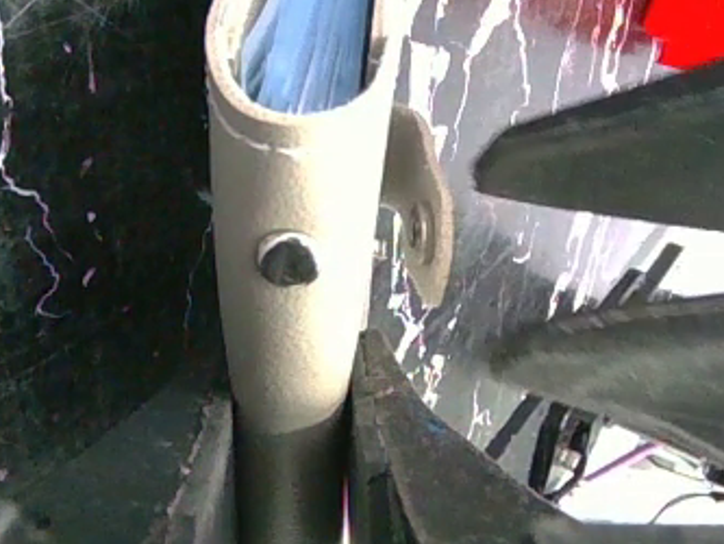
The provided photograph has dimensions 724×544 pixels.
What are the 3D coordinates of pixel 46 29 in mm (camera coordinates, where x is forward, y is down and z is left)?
(104, -28, 36)

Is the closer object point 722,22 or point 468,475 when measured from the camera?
point 468,475

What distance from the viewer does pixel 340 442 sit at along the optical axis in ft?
0.380

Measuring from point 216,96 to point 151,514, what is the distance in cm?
3.8

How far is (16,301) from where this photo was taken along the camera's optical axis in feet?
0.382

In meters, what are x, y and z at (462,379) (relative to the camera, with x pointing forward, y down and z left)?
(0.304, 0.034, -0.031)

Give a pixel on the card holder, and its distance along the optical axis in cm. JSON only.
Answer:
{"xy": [298, 168], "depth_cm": 8.6}

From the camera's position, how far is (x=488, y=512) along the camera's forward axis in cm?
7.8

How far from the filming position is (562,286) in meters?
0.382

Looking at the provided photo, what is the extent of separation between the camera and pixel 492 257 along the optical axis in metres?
0.283

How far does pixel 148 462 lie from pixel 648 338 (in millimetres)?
72

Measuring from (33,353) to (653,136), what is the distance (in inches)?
3.81

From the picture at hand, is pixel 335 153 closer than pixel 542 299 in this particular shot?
Yes

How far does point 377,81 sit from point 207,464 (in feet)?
0.130

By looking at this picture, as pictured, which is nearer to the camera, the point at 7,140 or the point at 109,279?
the point at 7,140

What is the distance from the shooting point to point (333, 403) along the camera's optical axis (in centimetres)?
10.9

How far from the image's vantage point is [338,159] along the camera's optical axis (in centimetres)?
8.7

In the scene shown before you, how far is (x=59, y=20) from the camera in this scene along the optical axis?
0.343 feet
